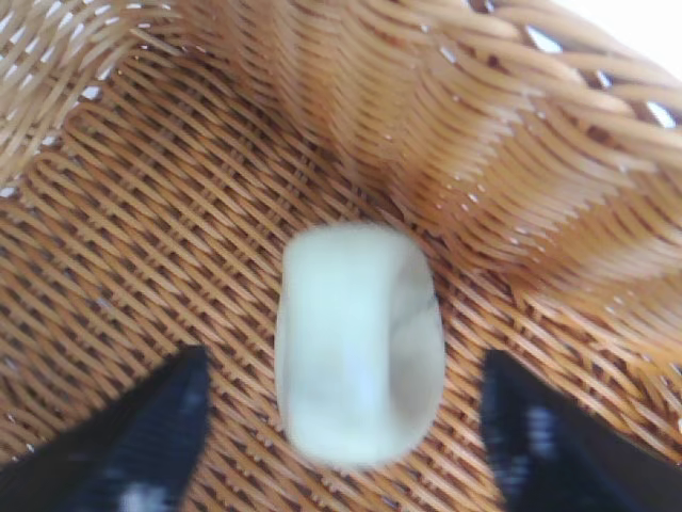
Prompt: Find the distance between pixel [193, 427] and the camera.
Response: 11.2 cm

Prompt: How far is it from pixel [542, 485] over to pixel [193, 427]?
Response: 6.7 cm

Prompt: Pixel [147, 489] is how far from the camera?
Response: 9.0 cm

Prompt: How far is pixel [539, 496] from where the picture was taken?
Response: 9.4 cm

Prompt: Distance of pixel [542, 485] from the lens?
Response: 9.2 cm

